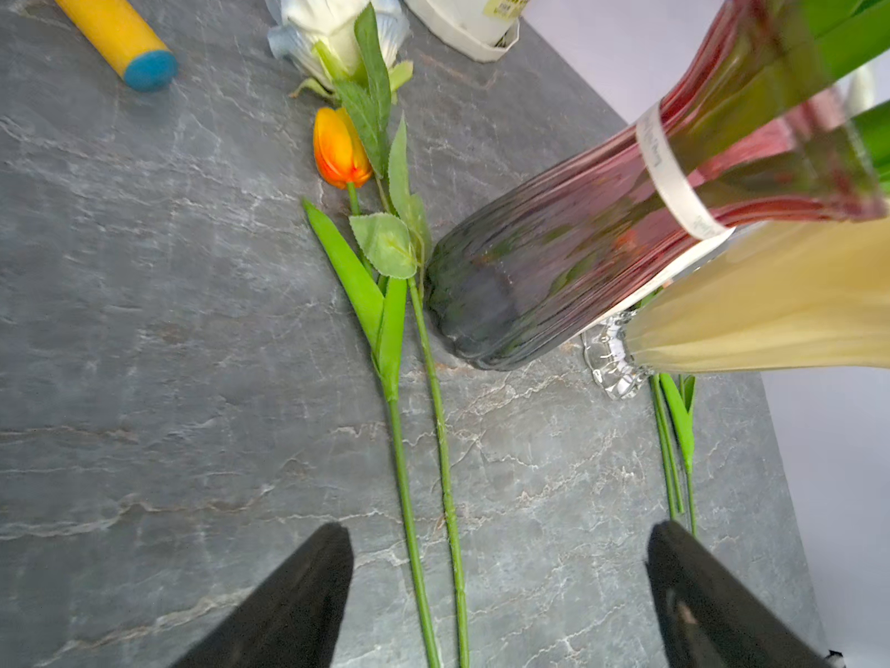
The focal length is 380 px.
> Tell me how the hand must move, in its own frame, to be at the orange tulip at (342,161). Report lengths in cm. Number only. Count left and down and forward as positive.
(8.9, -7.1, 17.7)
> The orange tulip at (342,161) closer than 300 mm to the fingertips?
yes
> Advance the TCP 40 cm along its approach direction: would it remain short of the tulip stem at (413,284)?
no
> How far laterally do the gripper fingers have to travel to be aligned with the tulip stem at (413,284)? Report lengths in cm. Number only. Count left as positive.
5.2
